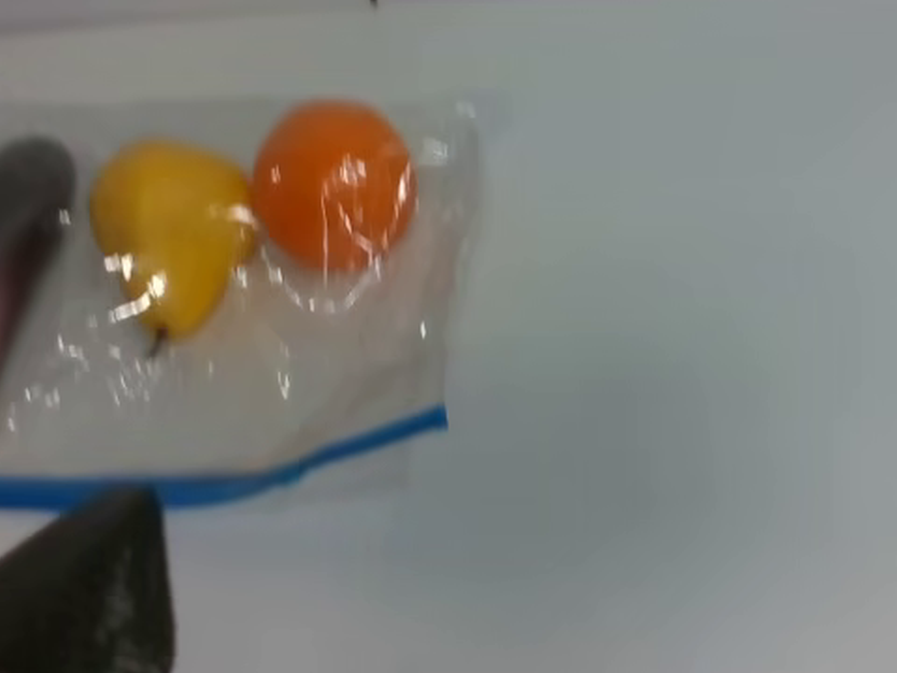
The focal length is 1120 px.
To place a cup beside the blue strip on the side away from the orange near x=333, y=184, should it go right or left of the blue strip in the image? left
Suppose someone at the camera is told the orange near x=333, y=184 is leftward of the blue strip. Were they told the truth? no
